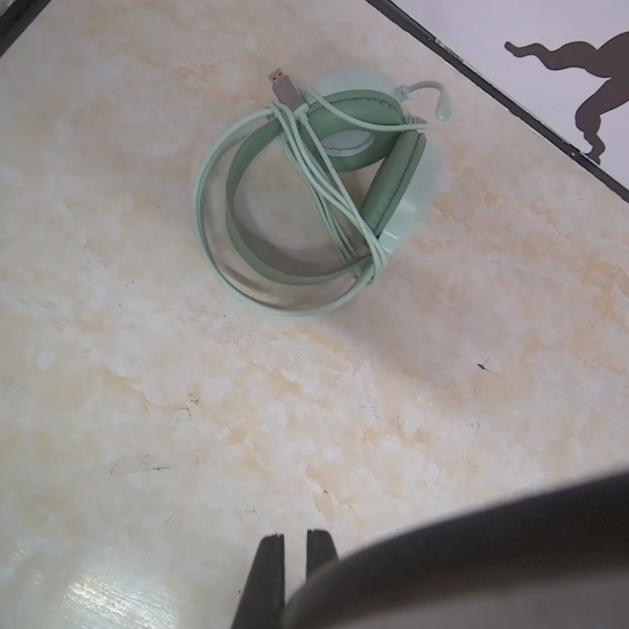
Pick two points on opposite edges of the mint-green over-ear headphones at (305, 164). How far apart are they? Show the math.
Actual span: about 19.8 cm
Edge pixels: (246, 117), (403, 243)
Apparent span = sqrt((403 - 246)^2 + (243 - 117)^2) = 201 px
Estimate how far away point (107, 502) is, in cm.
32.0
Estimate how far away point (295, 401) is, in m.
0.369
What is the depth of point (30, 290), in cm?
33.1
